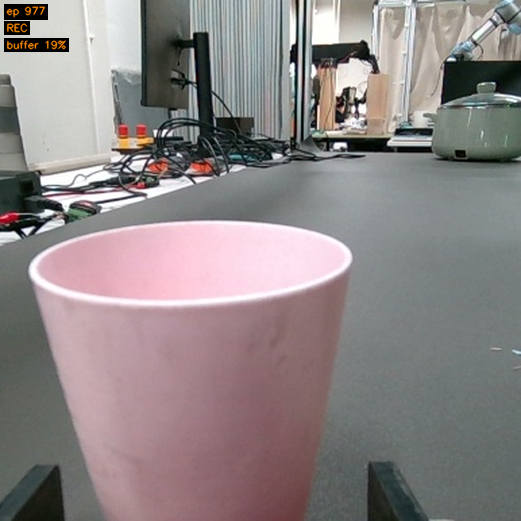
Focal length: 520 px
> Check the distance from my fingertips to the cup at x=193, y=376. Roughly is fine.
Something like 8 cm.
